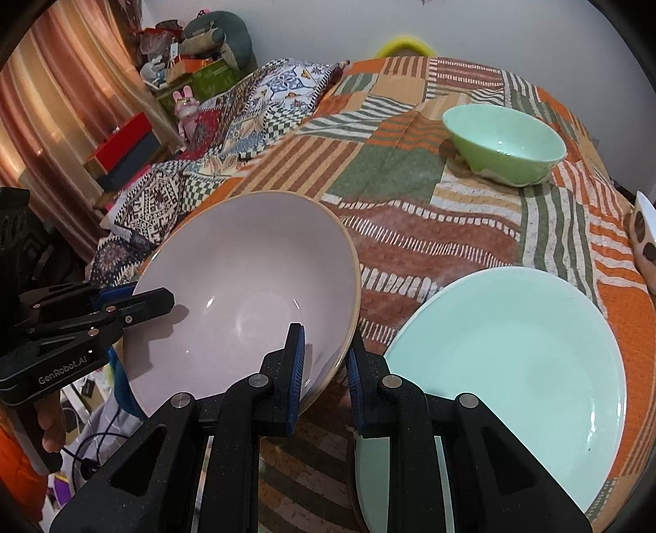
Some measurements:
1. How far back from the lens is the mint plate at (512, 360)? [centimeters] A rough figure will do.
Maybe 11 centimeters.
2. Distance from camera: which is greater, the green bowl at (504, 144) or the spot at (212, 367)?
The green bowl at (504, 144), it's more distant.
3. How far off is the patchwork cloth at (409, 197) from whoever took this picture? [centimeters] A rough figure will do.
I'd say 21 centimeters.
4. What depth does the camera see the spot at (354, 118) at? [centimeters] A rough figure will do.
Around 35 centimeters.
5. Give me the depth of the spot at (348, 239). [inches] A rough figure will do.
The spot at (348, 239) sits about 5 inches away.
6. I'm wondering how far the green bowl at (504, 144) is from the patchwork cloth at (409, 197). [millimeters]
Best guess: 165 millimeters.
